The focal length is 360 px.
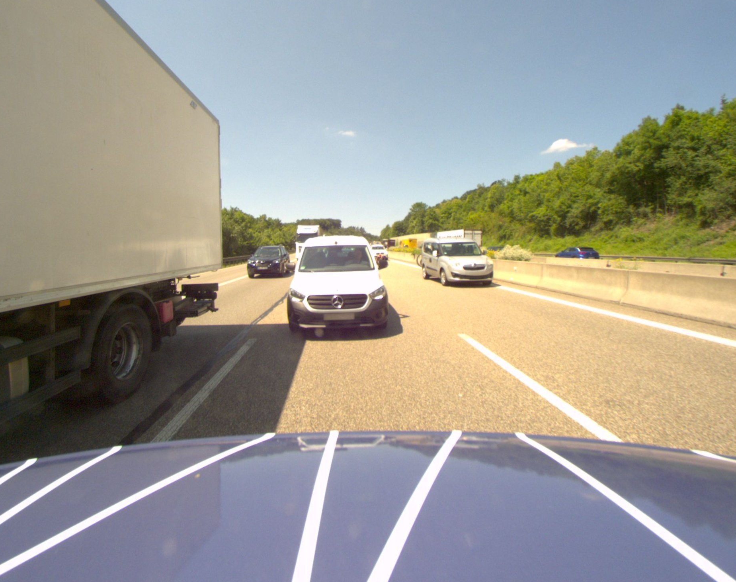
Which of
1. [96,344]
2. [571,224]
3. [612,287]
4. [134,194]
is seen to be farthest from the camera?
[571,224]

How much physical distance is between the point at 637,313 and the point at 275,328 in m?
7.84

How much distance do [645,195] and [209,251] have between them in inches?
2179

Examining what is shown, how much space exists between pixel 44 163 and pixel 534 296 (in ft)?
39.6

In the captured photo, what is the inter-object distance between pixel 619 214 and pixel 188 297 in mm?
54911

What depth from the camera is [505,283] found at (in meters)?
14.7

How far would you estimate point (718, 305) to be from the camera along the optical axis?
7059 mm

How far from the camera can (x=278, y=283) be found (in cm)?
1662

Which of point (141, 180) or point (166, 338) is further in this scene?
point (166, 338)

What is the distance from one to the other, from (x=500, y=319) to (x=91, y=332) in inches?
291

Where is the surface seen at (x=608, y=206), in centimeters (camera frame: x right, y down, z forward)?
(3032, -1113, 4856)

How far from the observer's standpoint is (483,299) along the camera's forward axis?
36.8ft

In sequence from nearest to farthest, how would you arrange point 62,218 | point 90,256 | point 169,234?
point 62,218 → point 90,256 → point 169,234

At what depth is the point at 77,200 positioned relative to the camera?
2.78 meters

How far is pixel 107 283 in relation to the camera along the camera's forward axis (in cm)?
322

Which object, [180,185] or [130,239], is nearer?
[130,239]

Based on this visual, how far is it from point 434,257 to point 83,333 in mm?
12877

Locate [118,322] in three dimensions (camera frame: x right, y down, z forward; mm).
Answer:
(-2615, 324, 3593)

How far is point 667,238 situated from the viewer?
129 ft

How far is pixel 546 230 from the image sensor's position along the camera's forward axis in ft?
207

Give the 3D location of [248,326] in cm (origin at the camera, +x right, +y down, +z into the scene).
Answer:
(-263, 74, 771)

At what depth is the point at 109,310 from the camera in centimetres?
333

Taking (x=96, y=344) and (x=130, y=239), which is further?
(x=130, y=239)
